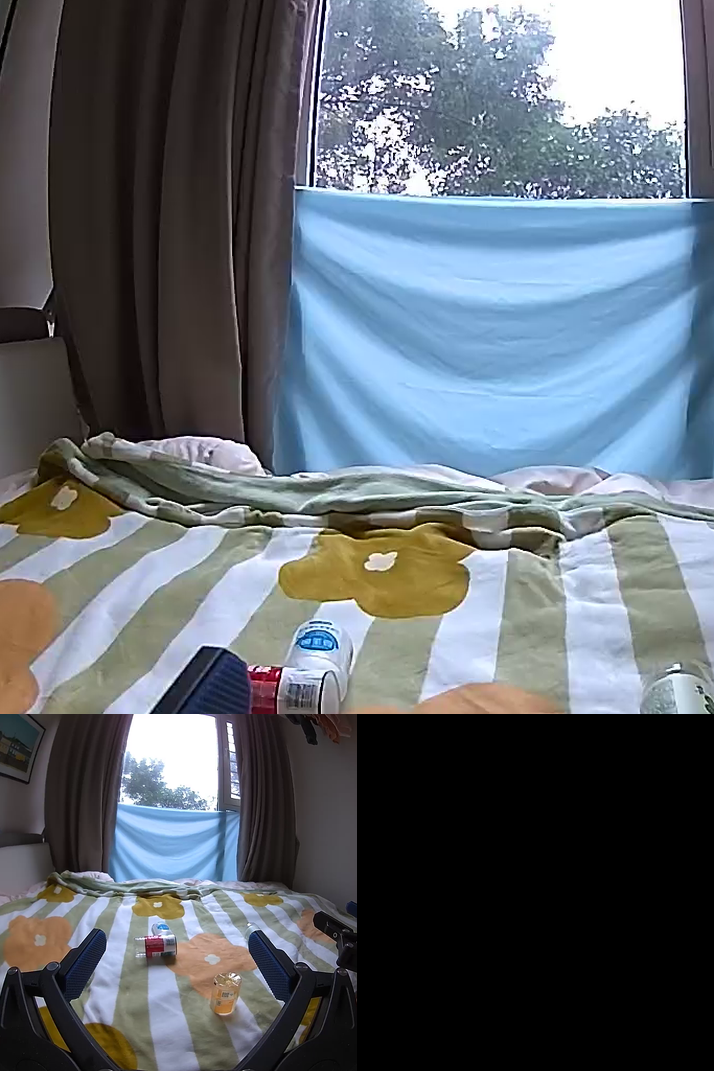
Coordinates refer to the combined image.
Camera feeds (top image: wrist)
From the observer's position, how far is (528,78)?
1.30 metres

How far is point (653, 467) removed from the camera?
1.25 m

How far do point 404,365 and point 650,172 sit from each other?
67.9 cm

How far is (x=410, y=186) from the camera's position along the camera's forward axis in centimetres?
135.7

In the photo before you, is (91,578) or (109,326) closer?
(91,578)

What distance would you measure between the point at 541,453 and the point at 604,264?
41.9 centimetres

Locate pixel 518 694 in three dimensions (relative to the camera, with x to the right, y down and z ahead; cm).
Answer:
(13.3, 29.3, 49.3)

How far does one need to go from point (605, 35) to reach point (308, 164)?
0.72 m

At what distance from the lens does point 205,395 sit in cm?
126.0

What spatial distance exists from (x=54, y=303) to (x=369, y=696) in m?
1.18

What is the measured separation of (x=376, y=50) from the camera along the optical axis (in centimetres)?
136.1

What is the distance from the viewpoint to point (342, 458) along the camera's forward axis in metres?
1.38

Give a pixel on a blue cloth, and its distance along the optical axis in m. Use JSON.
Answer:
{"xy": [526, 335], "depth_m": 1.288}

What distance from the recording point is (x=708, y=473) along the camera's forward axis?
1.22 metres

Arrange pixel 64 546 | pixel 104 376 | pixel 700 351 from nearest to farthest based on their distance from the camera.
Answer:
pixel 64 546 → pixel 700 351 → pixel 104 376

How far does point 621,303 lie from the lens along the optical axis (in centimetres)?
125.1

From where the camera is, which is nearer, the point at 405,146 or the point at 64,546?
the point at 64,546

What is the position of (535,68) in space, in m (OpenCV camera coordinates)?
(0.354, -0.655, 1.293)
